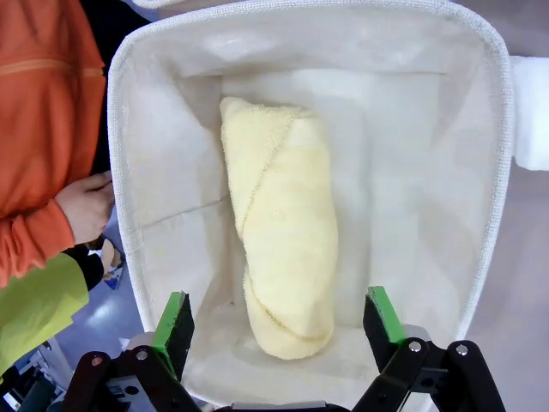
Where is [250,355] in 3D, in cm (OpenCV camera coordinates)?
(-2.1, 13.6, 27.3)

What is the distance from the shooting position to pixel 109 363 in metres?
0.09

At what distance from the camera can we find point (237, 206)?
247 millimetres

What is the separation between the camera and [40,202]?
353 millimetres

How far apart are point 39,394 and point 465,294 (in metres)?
1.86

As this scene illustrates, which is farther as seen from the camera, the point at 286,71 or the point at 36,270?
the point at 36,270

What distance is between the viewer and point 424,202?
0.812 feet

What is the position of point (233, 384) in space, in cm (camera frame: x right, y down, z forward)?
(-3.5, 15.2, 24.4)

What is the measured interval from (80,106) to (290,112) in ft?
1.09

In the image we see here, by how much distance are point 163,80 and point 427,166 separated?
222 mm

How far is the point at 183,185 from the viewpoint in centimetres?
24.3

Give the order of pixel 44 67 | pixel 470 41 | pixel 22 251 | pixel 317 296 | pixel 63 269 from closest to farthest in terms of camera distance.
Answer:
pixel 470 41 → pixel 317 296 → pixel 44 67 → pixel 22 251 → pixel 63 269

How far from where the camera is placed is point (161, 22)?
0.15m

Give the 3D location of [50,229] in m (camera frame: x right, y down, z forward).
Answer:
(-0.306, 0.025, 0.350)

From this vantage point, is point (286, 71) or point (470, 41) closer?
point (470, 41)

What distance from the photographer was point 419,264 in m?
0.26

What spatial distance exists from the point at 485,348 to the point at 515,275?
3.85 inches

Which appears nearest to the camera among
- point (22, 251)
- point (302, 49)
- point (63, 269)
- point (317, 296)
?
point (302, 49)

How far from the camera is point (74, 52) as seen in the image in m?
0.33

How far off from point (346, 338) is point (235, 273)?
0.14 metres

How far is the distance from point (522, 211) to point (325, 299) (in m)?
0.21

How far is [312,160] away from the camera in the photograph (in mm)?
223

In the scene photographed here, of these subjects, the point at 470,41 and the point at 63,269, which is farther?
the point at 63,269
